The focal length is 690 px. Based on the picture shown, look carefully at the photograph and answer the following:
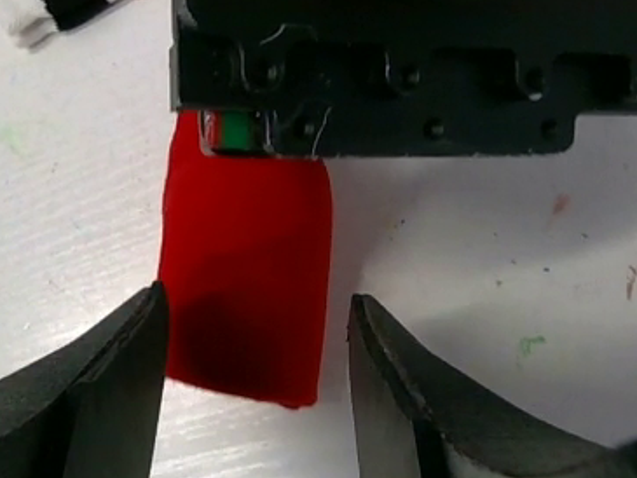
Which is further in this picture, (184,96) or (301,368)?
(301,368)

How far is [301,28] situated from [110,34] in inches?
6.19

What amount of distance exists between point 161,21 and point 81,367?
15.3cm

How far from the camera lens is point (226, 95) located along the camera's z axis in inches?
3.54

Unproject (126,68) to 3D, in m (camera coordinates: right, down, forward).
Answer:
(-0.063, -0.056, 0.220)

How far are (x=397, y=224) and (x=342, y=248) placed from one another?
0.017 m

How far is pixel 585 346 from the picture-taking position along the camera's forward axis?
0.603 ft

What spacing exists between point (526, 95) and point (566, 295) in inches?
3.96

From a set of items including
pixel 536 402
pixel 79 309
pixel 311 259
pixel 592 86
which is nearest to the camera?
pixel 592 86

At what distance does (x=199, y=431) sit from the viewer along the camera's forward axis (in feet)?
0.649

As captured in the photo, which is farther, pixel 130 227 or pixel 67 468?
pixel 130 227

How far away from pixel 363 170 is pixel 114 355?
0.375 ft

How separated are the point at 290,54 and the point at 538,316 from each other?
12.3 cm

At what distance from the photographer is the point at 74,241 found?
214 millimetres

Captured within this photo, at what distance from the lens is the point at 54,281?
0.213m

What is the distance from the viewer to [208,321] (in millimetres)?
149

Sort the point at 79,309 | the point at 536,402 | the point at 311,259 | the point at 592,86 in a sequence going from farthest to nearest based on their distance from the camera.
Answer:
the point at 79,309, the point at 536,402, the point at 311,259, the point at 592,86

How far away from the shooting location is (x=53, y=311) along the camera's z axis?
21.2 centimetres

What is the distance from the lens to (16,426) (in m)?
0.072

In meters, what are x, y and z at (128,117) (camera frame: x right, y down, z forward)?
(-0.062, -0.039, 0.217)

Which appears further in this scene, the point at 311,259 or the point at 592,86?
the point at 311,259

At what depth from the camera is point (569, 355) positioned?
0.184 m

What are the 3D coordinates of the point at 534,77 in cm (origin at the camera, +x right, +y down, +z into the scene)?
(3.1, -2.4, 10.0)
